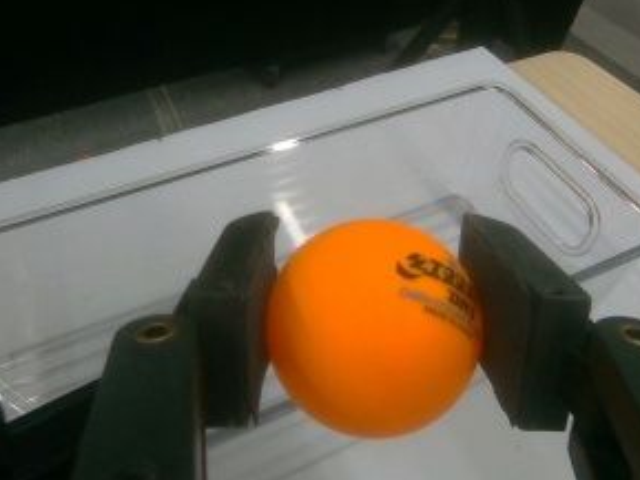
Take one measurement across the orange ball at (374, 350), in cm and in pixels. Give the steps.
Physical size ≈ 3.6 cm
Edge pixels: (374, 220), (374, 436)
Apparent size = 436 - 220 = 216 px
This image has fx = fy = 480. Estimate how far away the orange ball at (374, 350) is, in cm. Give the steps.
Depth = focal length × physical size / apparent size = 480 × 3.6 / 216 = 8.0 cm
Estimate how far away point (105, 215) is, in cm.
17.9
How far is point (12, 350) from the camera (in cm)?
20.7
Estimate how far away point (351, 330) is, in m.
0.076
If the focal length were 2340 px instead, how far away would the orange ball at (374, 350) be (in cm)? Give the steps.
Depth = focal length × physical size / apparent size = 2340 × 3.6 / 216 = 39.0 cm
